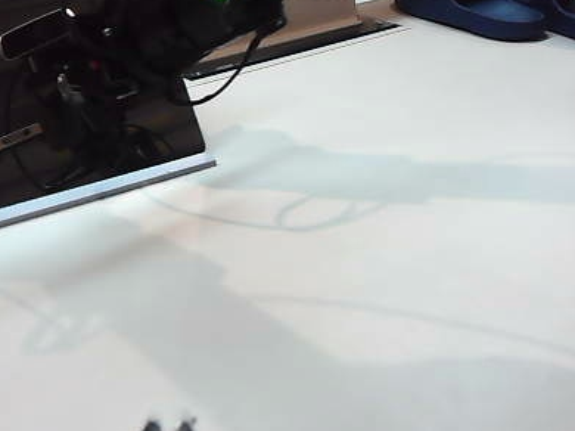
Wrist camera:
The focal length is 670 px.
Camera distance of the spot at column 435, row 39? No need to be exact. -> approximately 36 in
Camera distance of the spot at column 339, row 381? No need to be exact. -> approximately 14 in
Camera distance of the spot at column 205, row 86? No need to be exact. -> approximately 29 in
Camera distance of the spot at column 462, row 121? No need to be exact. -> approximately 26 in
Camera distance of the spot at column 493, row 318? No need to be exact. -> approximately 15 in
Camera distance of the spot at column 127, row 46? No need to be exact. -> approximately 17 in
